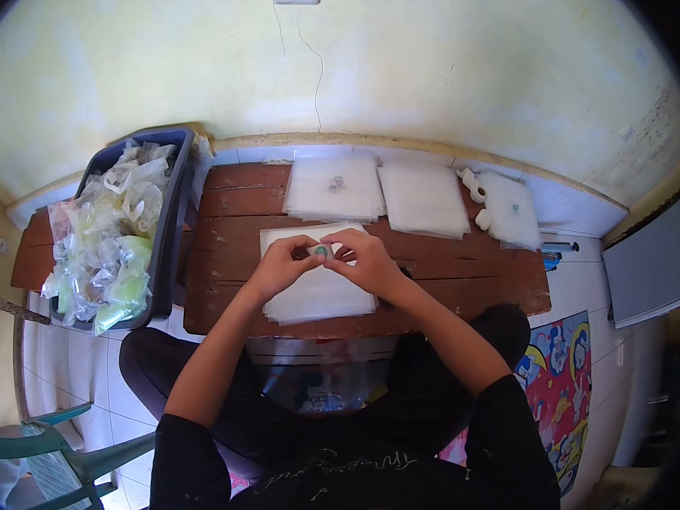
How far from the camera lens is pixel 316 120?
0.59 metres

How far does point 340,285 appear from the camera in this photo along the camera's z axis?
20.42 inches

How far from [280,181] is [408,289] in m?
0.41

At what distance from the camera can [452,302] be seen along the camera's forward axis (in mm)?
556

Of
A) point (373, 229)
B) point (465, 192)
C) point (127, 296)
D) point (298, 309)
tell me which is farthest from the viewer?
point (465, 192)

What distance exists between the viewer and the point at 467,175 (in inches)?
25.76

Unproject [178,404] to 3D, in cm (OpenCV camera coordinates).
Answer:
(-20.7, 19.4, 24.9)

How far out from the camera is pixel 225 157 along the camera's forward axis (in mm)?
608

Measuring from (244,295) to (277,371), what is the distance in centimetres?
49.7

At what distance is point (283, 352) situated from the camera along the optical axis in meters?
0.74

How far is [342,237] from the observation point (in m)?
0.40

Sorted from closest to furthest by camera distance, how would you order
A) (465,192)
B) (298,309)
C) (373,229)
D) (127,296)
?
(127,296) < (298,309) < (373,229) < (465,192)

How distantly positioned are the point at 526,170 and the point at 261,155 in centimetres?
87.1

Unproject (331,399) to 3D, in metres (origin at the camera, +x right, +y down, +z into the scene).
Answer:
(-0.018, 0.435, 0.703)

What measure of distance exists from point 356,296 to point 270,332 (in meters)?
0.19

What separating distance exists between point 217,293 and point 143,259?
0.613ft

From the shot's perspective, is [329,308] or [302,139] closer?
[329,308]

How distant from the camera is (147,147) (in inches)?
19.55

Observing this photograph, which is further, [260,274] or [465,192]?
[465,192]

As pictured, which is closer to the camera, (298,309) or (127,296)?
(127,296)

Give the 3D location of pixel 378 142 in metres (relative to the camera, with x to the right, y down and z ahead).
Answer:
(0.103, -0.293, 0.634)

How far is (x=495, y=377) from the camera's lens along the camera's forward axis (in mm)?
303

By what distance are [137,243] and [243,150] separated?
368 mm
